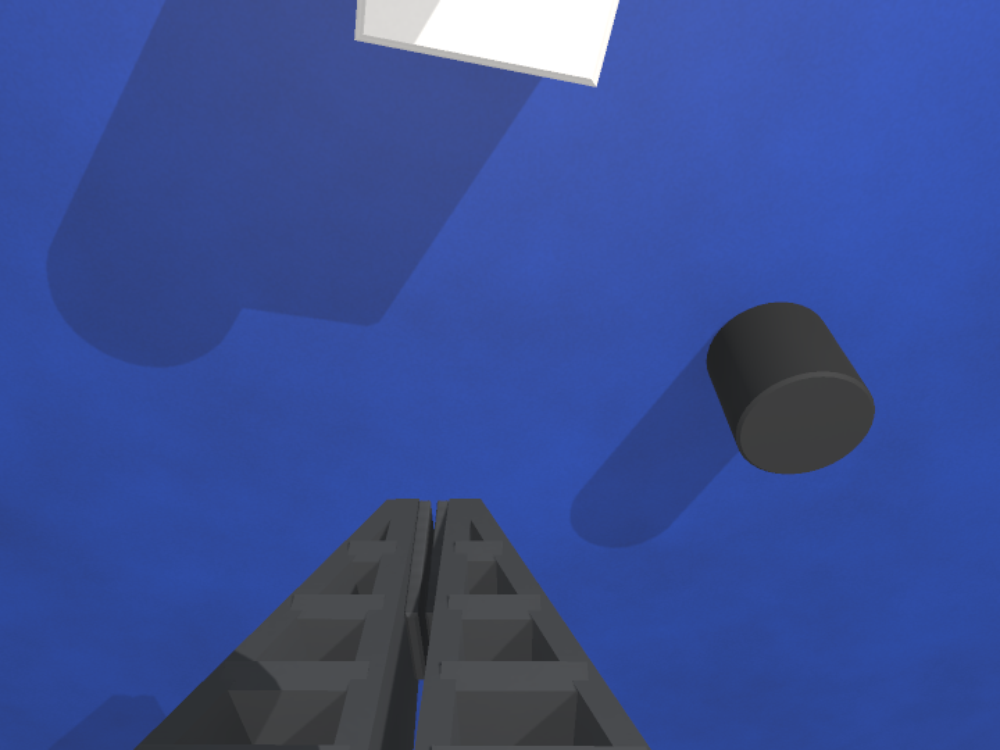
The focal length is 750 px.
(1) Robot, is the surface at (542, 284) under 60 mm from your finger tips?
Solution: No
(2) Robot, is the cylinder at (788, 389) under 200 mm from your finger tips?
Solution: Yes
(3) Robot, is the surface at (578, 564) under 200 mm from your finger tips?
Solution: Yes
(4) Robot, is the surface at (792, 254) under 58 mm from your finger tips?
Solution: No
